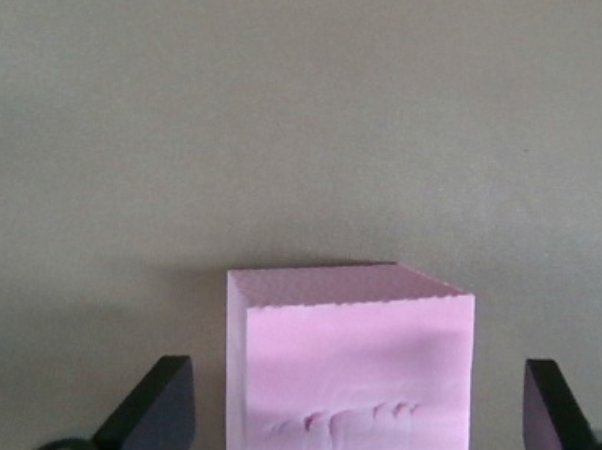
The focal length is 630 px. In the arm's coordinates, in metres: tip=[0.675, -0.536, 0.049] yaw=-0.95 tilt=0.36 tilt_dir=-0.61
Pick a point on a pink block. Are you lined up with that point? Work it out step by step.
Pink block: pixel (350, 400)
Spot straight below the gripper: (357, 400)
Offset right in the picture ≈ -0.003 m
Offset up in the picture ≈ 0.002 m
Picture right, in the arm's axes = (cos(yaw), sin(yaw)) = (cos(-0.95), sin(-0.95)) = (0.582, -0.813)
Picture up, in the arm's axes = (-sin(yaw), cos(yaw)) = (0.813, 0.582)
Move = offset right × picture right + offset up × picture up = -0.003 × (0.582, -0.813) + 0.002 × (0.813, 0.582) = (0.000, 0.004) m
Target = tip + move = (0.675, -0.536) + (0.000, 0.004) = (0.675, -0.532) m
Length of the move = √(0.000² + 0.004²) = 0.004 m
Lined up (within 0.02 m)? 0.004 < 0.02, so yes
